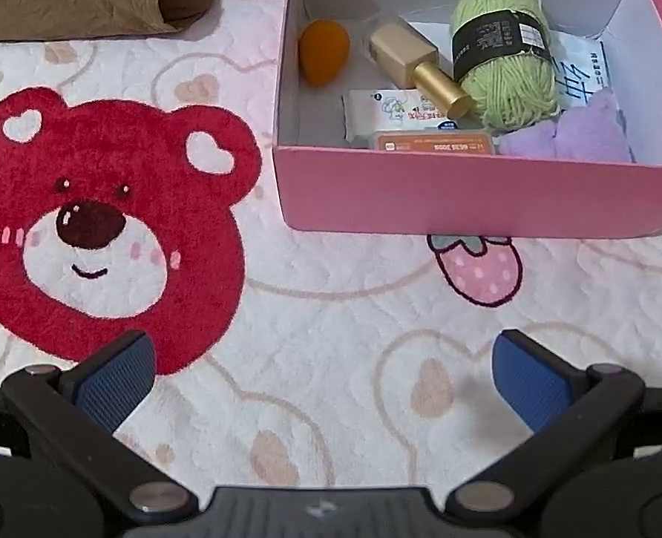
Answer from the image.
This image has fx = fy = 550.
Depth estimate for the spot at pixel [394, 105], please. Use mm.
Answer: It's about 390 mm away.
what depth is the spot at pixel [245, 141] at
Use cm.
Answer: It's roughly 39.9 cm from the lens.
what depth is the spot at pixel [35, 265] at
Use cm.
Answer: It's roughly 35.5 cm from the lens.
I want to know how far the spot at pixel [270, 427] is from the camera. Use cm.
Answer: It's 32.6 cm away.
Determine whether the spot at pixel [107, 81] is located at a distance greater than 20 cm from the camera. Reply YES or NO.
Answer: YES
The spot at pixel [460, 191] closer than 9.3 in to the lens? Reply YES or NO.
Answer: NO
